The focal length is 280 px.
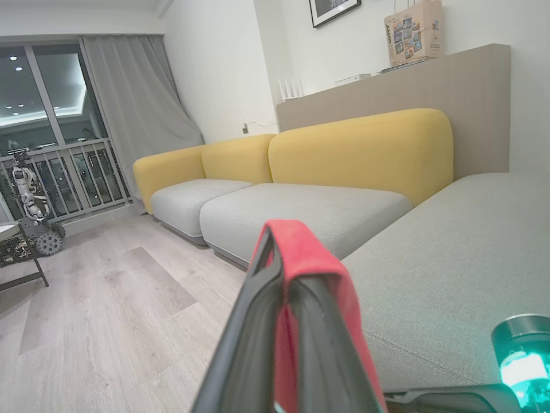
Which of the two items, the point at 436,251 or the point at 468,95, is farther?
the point at 468,95

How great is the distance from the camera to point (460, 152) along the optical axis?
1243 mm

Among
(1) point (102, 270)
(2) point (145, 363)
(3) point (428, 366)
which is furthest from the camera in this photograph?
(1) point (102, 270)

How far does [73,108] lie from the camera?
345.4 centimetres

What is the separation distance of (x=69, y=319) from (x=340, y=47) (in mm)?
2387

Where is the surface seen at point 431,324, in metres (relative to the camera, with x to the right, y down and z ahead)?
(0.267, 0.203, 0.465)

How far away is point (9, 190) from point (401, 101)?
12.914 ft

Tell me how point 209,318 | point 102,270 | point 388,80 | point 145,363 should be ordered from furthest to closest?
1. point 102,270
2. point 388,80
3. point 209,318
4. point 145,363

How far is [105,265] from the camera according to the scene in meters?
2.140

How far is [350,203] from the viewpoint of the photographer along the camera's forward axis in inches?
44.57

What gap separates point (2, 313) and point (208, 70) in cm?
267.3

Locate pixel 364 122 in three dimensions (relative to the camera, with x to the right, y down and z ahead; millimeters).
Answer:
(442, -419, 1356)

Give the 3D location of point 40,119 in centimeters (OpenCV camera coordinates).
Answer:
(-274.8, -102.4, 330.5)

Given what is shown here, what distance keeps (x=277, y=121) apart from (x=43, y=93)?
9.584 ft

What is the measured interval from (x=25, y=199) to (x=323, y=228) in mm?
3036

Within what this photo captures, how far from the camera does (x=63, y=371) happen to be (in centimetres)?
110.2

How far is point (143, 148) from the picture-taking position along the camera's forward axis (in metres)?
3.600

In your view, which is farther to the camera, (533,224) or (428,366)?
(533,224)

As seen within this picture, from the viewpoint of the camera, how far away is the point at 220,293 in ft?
4.627

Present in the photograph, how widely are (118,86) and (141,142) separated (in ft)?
2.295

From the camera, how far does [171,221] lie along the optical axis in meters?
2.381

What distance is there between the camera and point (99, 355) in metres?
1.157

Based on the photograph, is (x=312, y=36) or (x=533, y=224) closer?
(x=533, y=224)
